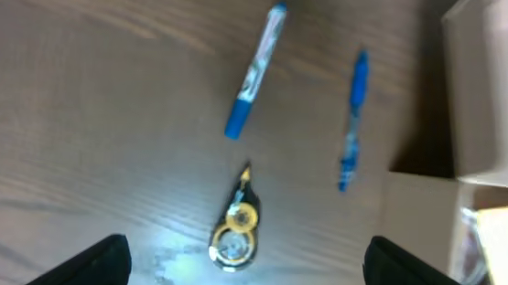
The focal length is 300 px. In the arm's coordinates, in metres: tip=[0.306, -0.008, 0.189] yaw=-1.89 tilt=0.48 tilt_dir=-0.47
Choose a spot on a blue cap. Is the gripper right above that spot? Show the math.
Blue cap: pixel (239, 118)
Spot straight below the gripper: (227, 184)
Offset right in the picture ≈ 0.011 m
Offset up in the picture ≈ 0.065 m
Picture right, in the arm's axes = (cos(yaw), sin(yaw)) = (cos(-1.89), sin(-1.89)) = (-0.314, -0.949)
Picture up, in the arm's axes = (-sin(yaw), cos(yaw)) = (0.949, -0.314)
Move = offset right · picture right + offset up · picture up = 0.011 · (-0.314, -0.949) + 0.065 · (0.949, -0.314) = (0.058, -0.031) m
New position = tip + move = (0.306, -0.008) + (0.058, -0.031) = (0.364, -0.039) m
Length of the move = √(0.058² + (-0.031)²) = 0.066 m
Lined up (within 0.02 m)? 0.066 ≥ 0.02, so no
